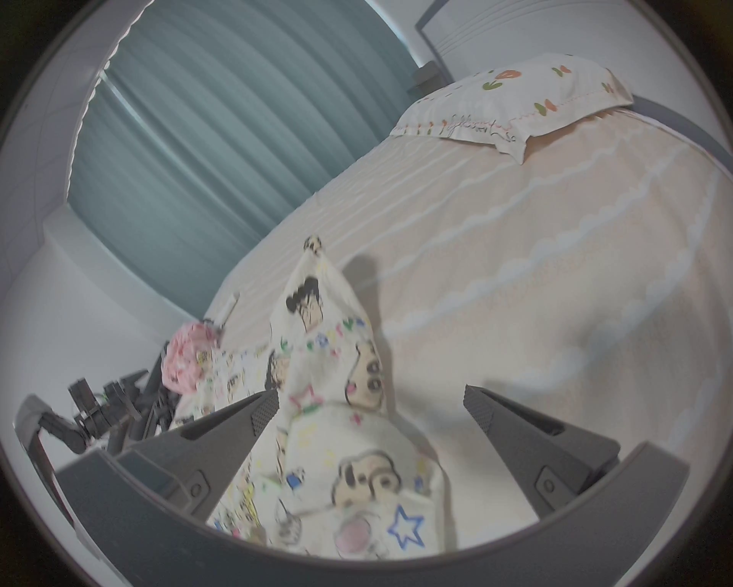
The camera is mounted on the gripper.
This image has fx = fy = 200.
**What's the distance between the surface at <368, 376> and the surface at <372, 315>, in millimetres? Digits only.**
70

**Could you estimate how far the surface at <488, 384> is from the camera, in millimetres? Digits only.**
97

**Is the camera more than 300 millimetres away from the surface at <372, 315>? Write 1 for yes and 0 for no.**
0

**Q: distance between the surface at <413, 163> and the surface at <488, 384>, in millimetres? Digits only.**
445

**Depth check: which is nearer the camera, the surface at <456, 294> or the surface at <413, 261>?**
surface at <456, 294>

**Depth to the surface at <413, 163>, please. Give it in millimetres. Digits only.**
382

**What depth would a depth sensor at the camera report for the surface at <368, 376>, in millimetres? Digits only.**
132

